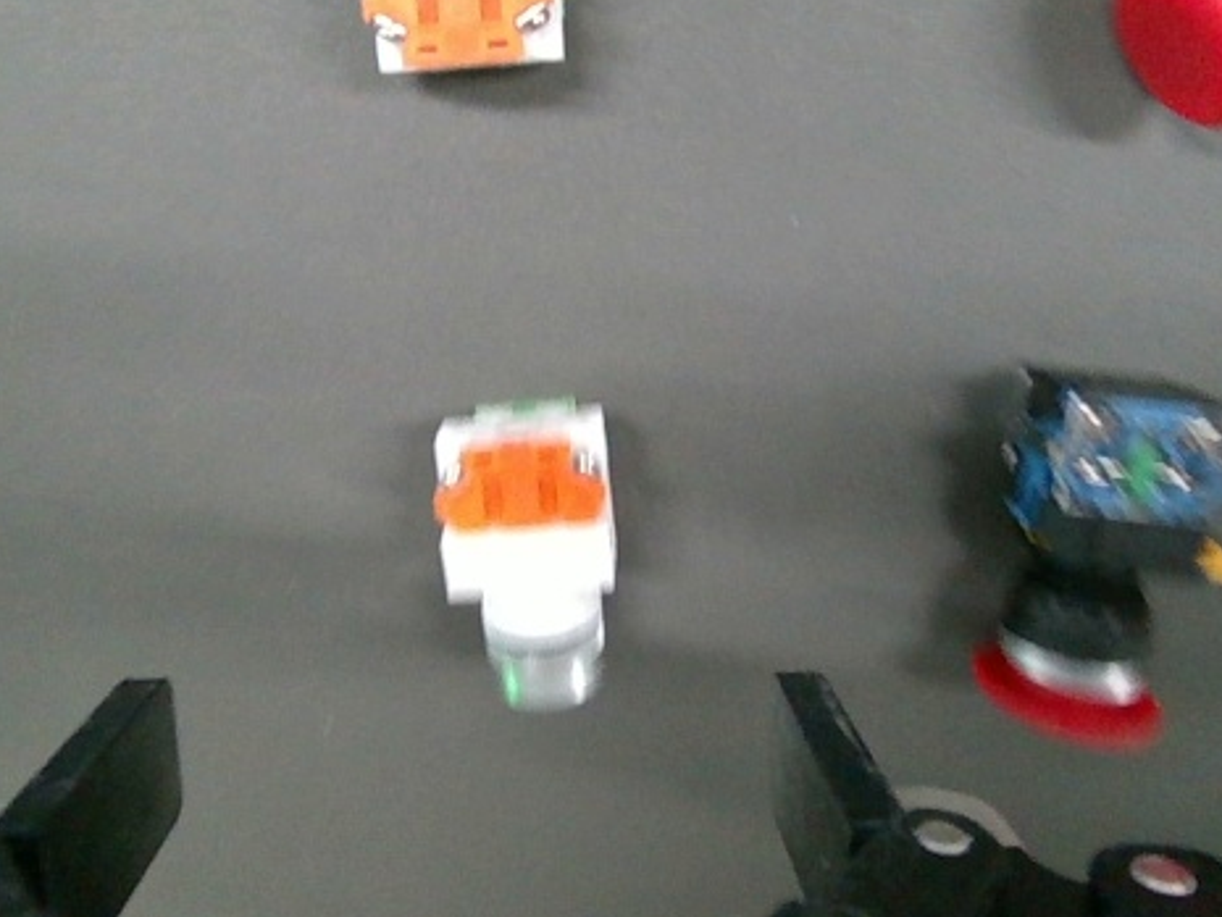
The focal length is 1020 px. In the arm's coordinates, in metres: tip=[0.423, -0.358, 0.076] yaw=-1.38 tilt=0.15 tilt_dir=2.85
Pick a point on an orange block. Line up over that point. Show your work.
Orange block: at (526, 553)
Spot straight below the gripper: (511, 590)
Error right in the image ≈ 0.004 m
Error up in the image ≈ 0.008 m
Image right, in the arm's axes = (cos(yaw), sin(yaw)) = (cos(-1.38), sin(-1.38)) = (0.190, -0.982)
Image up, in the arm's axes = (-sin(yaw), cos(yaw)) = (0.982, 0.190)
Move = error right × image right + error up × image up = 0.004 × (0.190, -0.982) + 0.008 × (0.982, 0.190) = (0.009, -0.002) m
Goal = tip + move = (0.423, -0.358) + (0.009, -0.002) = (0.432, -0.360) m
Distance to move = √(0.009² + (-0.002)²) = 0.009 m
Lined up to begin with (within 0.02 m)? 0.009 < 0.02, so yes
